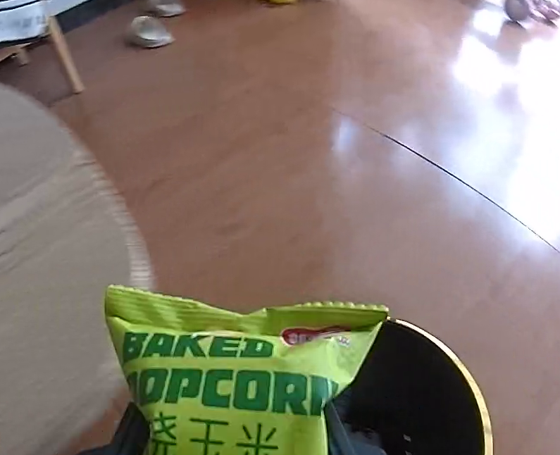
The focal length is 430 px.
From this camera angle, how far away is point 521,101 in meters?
1.127

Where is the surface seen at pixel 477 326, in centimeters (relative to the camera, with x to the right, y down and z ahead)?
(33.1, 15.0, 65.3)

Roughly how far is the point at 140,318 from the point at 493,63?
153.0 cm

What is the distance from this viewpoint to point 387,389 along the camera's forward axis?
0.451m

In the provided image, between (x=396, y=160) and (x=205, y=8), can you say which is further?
(x=205, y=8)

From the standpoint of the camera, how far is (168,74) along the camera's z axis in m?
1.247

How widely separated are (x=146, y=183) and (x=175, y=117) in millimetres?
257

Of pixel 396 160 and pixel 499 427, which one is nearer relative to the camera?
pixel 499 427

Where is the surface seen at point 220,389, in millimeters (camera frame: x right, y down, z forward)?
(-13, 36, 92)

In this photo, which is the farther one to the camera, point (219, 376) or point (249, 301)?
point (249, 301)

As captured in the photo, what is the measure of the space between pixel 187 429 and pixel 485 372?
2.109ft

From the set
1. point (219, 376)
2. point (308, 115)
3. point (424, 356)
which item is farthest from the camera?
point (308, 115)

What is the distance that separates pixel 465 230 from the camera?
79.0cm

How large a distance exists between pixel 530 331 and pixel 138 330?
72.7 cm

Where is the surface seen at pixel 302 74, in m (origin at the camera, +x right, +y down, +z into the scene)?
(0.072, -0.442, 1.191)

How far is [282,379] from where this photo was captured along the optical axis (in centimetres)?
9.6

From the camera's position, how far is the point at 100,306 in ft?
0.621

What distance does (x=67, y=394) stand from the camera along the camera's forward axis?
0.159 m

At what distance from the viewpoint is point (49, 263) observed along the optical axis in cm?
20.8

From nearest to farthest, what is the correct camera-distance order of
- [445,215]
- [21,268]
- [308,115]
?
1. [21,268]
2. [445,215]
3. [308,115]

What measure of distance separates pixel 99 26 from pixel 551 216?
1840mm

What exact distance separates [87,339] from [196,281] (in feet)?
1.825

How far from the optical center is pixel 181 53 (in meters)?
1.345
